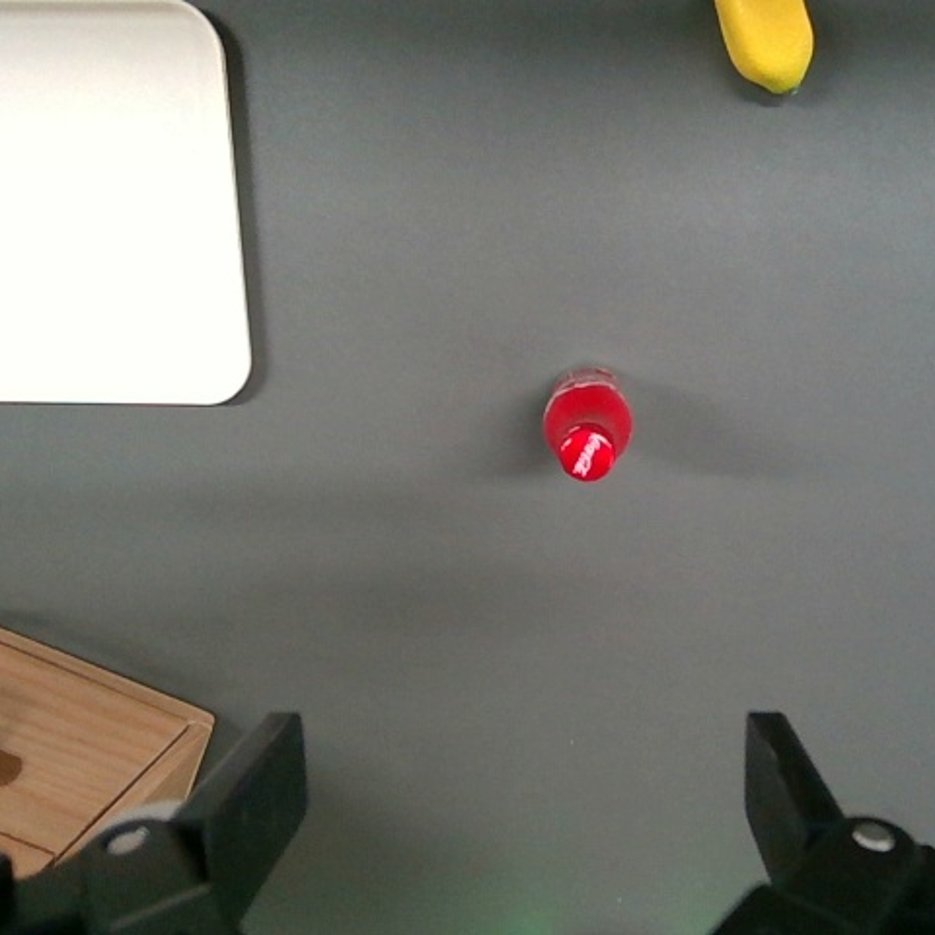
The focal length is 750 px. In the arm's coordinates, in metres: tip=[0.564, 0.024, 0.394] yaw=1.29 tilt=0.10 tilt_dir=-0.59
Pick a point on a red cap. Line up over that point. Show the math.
Red cap: at (589, 445)
Where the gripper would land: (569, 420)
Error right in the picture ≈ 0.016 m
Error up in the picture ≈ 0.014 m, after correcting for the viewing angle (in raw pixels, the point is below the landing spot)
Picture right, in the arm's axes = (cos(yaw), sin(yaw)) = (cos(1.29), sin(1.29)) = (0.277, 0.961)
Picture up, in the arm's axes = (-sin(yaw), cos(yaw)) = (-0.961, 0.277)
Move = error right × picture right + error up × picture up = 0.016 × (0.277, 0.961) + 0.014 × (-0.961, 0.277) = (-0.009, 0.019) m
Goal = tip + move = (0.564, 0.024) + (-0.009, 0.019) = (0.555, 0.043) m
Distance to move = √((-0.009)² + 0.019²) = 0.021 m
Lined up before moving (within 0.02 m)? 0.021 ≥ 0.02, so no
